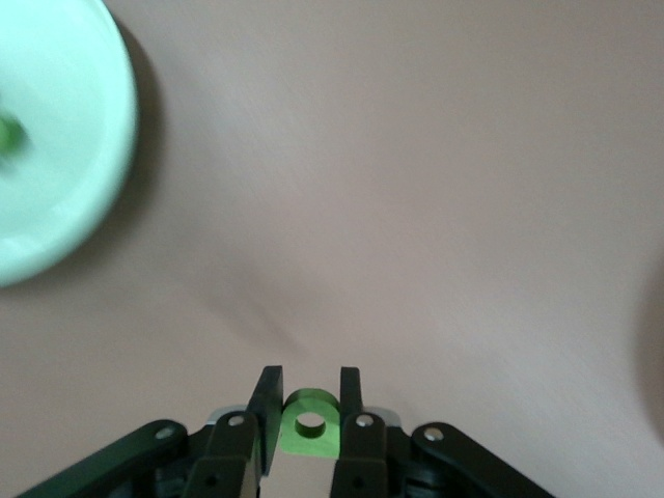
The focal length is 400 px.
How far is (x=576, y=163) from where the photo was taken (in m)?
0.23

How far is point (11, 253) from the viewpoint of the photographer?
8.95 inches

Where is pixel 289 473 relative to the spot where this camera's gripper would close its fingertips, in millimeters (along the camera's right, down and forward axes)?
(-17, 70, 76)

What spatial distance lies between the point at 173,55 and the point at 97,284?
0.485 ft

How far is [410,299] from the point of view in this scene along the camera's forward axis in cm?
23.8

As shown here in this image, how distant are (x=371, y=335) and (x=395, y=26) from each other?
18.5 cm

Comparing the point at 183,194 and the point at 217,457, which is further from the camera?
the point at 183,194

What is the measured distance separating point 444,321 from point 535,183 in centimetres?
9.7

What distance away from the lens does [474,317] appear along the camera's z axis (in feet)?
0.78

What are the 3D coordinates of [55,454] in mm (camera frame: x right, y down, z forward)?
(-172, 124, 246)

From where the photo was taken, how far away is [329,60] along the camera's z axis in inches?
9.46

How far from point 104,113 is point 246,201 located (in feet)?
0.33

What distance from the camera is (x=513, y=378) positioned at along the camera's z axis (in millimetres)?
235

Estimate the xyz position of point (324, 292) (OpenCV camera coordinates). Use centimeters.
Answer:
(-0.7, 2.3, 24.0)

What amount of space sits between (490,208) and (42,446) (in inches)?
12.16

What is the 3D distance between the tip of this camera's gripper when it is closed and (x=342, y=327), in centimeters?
7.9

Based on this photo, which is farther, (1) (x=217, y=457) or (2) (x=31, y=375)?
(2) (x=31, y=375)

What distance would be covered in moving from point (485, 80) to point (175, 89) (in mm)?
186

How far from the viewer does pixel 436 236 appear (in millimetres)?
237

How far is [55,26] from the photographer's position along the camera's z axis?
0.24m

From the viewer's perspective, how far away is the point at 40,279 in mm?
245

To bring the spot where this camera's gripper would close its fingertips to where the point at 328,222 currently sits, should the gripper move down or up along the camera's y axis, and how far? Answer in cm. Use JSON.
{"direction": "up", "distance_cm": 8.1}

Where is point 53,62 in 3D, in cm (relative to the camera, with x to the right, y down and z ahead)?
(-17.1, -11.6, 24.2)

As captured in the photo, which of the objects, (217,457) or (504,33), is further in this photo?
(504,33)

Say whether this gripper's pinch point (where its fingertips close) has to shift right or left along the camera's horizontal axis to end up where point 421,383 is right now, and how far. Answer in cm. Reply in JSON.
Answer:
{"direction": "right", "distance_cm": 6.1}
